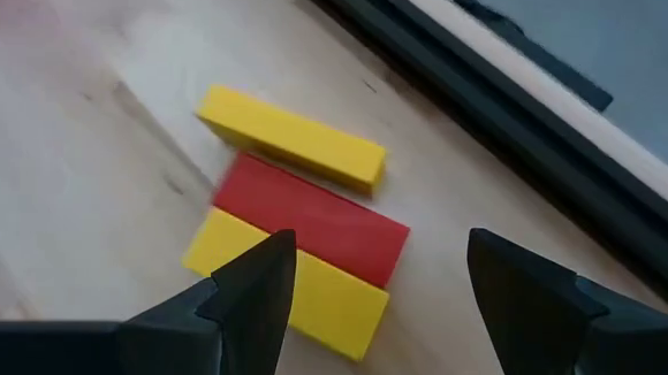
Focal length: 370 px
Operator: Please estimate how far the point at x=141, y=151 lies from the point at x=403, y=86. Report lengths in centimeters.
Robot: 12.4 cm
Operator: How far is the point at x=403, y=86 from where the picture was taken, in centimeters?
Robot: 16.8 cm
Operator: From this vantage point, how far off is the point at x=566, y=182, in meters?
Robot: 0.137 m
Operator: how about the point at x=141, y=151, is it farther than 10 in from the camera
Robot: no
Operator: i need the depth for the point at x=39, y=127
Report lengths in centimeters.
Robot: 18.1 cm
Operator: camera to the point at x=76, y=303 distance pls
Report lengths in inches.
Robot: 6.2 in
